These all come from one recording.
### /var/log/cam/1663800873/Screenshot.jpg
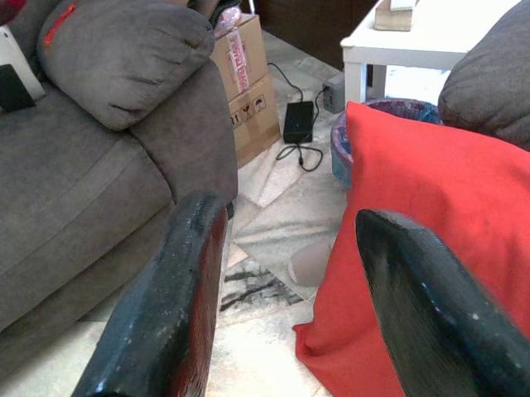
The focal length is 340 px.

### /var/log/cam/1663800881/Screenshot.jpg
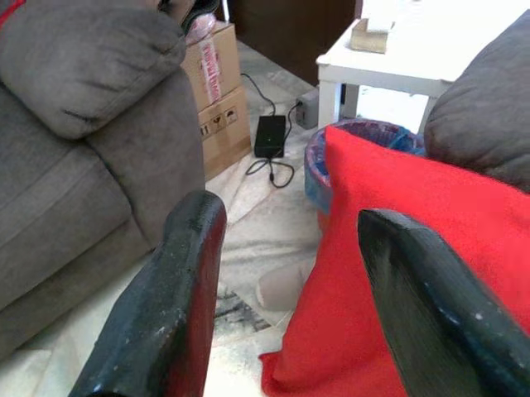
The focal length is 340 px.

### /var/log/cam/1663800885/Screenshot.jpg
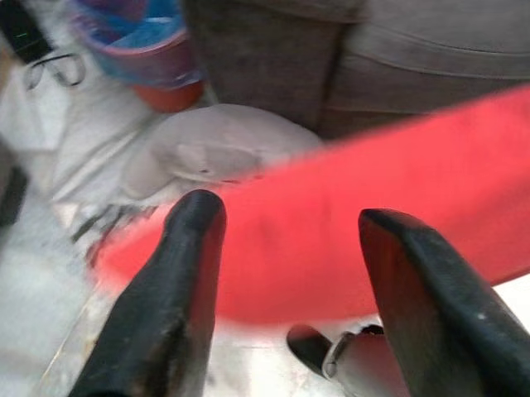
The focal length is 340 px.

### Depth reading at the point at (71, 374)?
Approximately 67 centimeters

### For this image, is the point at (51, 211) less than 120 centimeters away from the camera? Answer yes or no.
Yes

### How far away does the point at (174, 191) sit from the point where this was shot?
Approximately 80 centimeters

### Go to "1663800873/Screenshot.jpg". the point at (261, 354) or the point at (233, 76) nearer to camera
The point at (261, 354)

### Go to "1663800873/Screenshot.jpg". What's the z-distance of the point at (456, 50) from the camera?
Approximately 76 centimeters

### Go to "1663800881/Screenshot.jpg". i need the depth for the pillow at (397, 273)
Approximately 8 centimeters

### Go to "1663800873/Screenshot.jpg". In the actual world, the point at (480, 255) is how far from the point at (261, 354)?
Approximately 54 centimeters

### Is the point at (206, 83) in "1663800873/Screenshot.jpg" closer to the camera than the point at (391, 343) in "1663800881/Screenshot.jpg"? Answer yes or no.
No

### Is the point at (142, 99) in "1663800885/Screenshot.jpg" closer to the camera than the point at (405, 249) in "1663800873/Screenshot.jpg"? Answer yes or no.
No

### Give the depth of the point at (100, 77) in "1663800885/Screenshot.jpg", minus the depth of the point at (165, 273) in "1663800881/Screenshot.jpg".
83 centimeters

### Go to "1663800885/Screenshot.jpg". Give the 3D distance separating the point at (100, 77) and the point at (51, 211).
Approximately 38 centimeters

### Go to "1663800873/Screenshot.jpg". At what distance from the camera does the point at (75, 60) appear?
Approximately 63 centimeters

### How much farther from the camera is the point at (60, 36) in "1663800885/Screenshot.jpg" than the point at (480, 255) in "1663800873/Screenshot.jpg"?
60 centimeters

